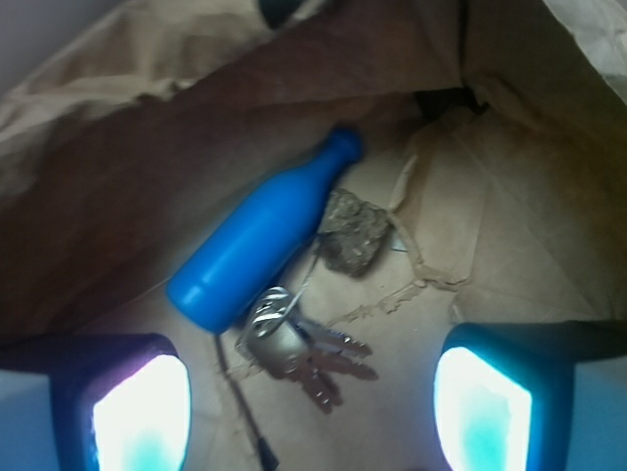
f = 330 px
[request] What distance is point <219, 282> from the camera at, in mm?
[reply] 132
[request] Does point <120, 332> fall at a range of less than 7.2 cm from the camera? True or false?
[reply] false
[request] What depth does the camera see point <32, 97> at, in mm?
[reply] 82
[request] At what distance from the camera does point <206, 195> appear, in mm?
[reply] 163
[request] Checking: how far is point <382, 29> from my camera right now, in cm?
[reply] 8.2
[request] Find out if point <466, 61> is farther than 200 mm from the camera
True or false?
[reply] false
